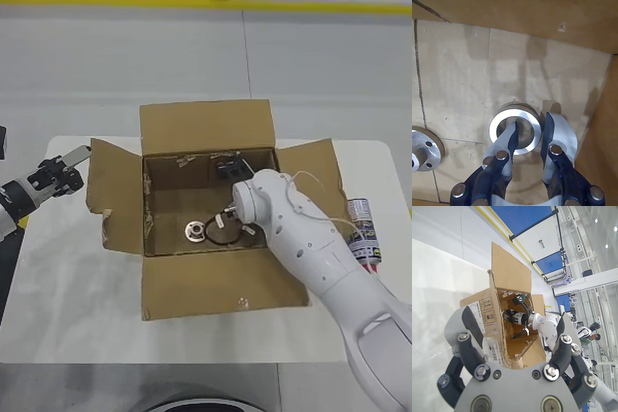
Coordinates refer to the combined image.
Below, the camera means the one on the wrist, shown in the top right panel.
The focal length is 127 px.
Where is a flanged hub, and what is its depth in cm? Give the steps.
Position in the image: (416, 150)
Edge pixels: (416, 126), (418, 171)
Size in the image = sqrt((418 - 416)**2 + (171 - 126)**2) = 45 px
Physical size ~ 4.7 cm
Distance from the camera = focal length * physical size / size in the image = 127 * 4.7 / 45 = 13.3 cm
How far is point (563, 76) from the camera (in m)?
0.115
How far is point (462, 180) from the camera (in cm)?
15.8
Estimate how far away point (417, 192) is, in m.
0.167
